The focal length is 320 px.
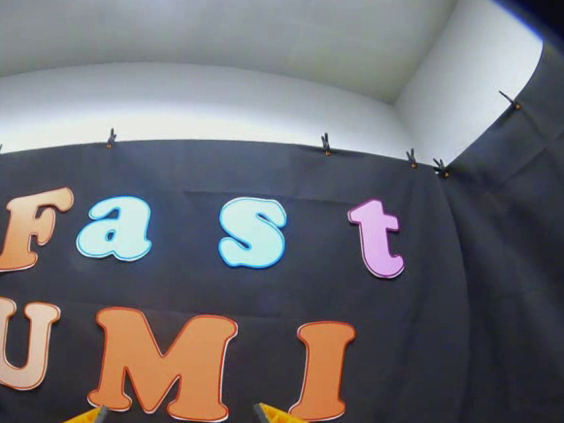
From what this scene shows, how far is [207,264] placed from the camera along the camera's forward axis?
0.800 m

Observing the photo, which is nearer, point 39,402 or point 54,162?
point 39,402

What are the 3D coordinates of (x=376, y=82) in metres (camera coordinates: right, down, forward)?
(0.820, -1.182, 2.263)

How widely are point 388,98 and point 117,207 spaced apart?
232.4cm

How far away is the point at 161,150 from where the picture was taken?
39.98 inches

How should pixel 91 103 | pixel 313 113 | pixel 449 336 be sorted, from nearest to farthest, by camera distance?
pixel 449 336
pixel 91 103
pixel 313 113

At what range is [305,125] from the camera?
1.640 meters

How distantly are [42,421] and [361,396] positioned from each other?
88.6cm

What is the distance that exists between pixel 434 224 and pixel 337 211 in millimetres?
394

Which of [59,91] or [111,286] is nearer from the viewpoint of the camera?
[111,286]

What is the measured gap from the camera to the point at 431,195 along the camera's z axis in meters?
1.141

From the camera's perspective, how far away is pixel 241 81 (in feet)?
5.736

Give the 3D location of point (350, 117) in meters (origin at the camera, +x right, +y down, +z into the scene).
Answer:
(0.444, -0.649, 1.821)

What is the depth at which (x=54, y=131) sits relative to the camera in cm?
120.1

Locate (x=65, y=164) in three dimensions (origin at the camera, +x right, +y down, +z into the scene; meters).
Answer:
(-0.731, -0.232, 0.929)

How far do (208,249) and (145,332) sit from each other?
0.300 m

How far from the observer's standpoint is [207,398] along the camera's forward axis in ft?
2.010

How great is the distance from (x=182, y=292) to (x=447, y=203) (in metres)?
1.033

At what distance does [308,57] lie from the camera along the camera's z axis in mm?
2057

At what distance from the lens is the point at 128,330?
0.658 metres

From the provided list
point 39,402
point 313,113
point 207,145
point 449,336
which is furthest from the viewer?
point 313,113

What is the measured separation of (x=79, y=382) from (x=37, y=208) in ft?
2.139

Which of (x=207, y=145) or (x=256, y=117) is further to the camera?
(x=256, y=117)
